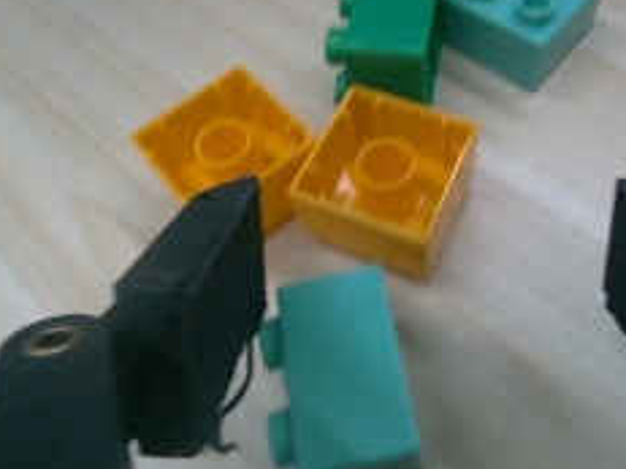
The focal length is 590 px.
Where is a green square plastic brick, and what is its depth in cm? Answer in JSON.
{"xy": [345, 432], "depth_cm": 10.1}
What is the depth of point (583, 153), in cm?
15.1
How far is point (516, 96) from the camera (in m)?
0.162
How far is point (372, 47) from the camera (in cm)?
13.3
